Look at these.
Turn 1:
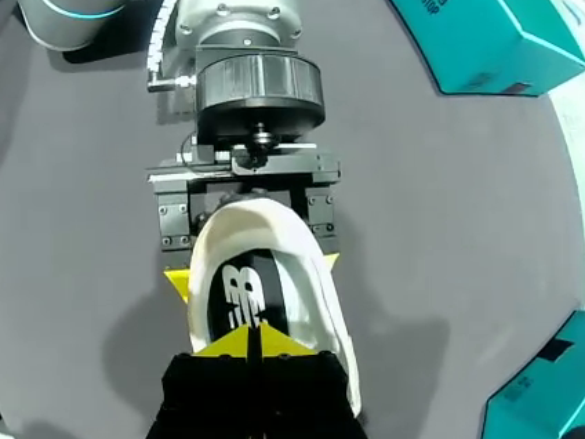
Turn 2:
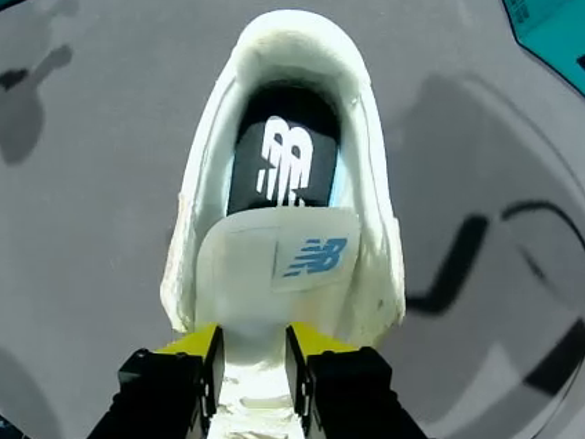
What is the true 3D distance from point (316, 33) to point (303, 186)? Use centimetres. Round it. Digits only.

8

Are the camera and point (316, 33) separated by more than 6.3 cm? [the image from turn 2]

yes

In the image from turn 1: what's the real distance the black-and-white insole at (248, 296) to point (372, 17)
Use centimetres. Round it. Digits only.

34

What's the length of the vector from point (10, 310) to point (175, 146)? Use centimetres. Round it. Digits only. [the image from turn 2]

26

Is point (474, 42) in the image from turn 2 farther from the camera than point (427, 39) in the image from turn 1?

no

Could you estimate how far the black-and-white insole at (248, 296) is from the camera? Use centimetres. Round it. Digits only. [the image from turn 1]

19

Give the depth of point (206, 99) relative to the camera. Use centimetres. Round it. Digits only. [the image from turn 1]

12

